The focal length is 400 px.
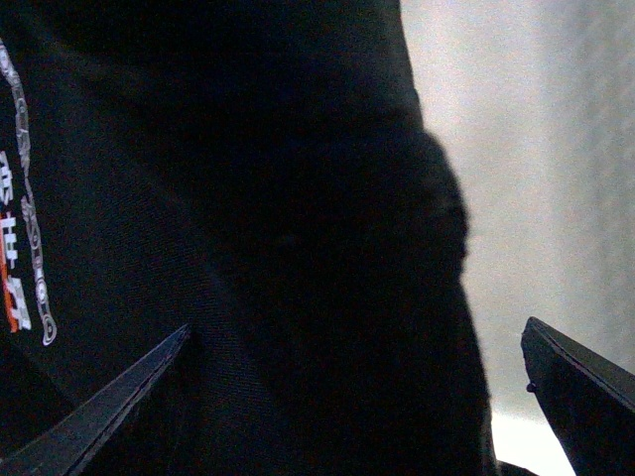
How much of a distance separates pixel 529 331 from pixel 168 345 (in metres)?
0.09

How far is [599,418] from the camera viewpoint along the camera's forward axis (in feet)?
0.25

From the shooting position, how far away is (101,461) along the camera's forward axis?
0.213 ft

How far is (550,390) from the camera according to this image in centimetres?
9.0

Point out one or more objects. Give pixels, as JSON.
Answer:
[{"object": "dark shirt cloth", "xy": [299, 198]}]

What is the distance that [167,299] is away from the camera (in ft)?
0.36

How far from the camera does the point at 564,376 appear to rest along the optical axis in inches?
3.36

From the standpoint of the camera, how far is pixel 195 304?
0.336ft

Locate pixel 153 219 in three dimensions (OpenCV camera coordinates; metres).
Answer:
(-0.046, -0.007, 0.109)

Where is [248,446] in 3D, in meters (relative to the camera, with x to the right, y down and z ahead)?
(-0.017, 0.050, 0.096)

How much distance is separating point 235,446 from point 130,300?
0.06 metres

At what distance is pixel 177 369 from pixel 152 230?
0.04m

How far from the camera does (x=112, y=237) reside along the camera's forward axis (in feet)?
0.41

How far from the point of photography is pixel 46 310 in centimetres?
21.2
